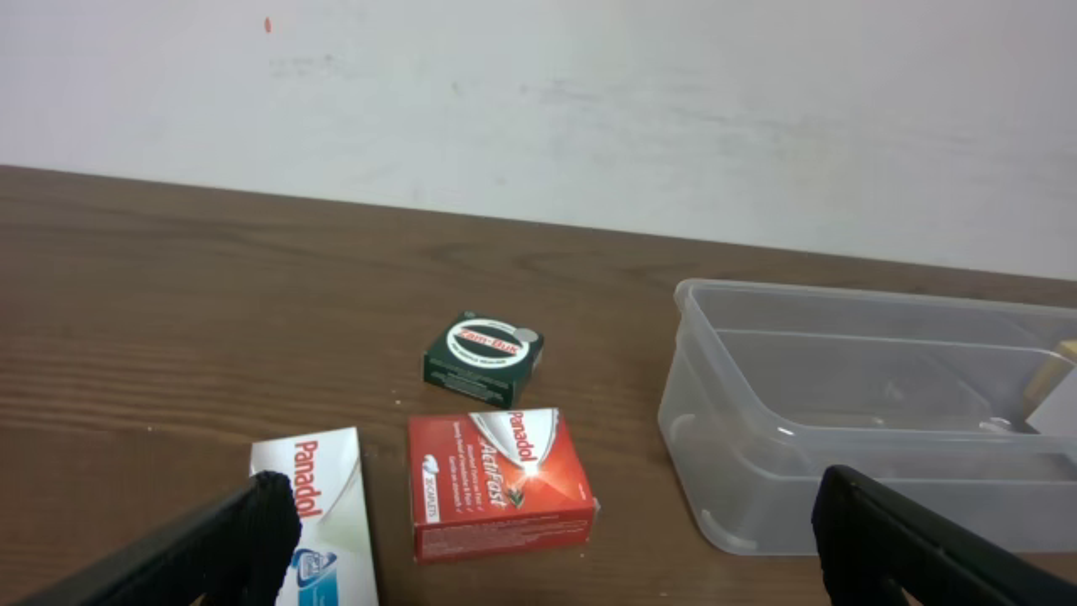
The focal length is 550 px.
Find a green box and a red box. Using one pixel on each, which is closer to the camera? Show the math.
Green box: at (480, 359), depth: about 35.8 cm
Red box: at (502, 499), depth: about 26.1 cm
Comparison: 26.1 < 35.8
Closer to the camera: red box
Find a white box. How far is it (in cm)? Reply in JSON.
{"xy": [330, 571], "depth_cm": 22.1}
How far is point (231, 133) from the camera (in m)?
0.55
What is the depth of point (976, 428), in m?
0.41
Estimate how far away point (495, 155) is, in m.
0.58
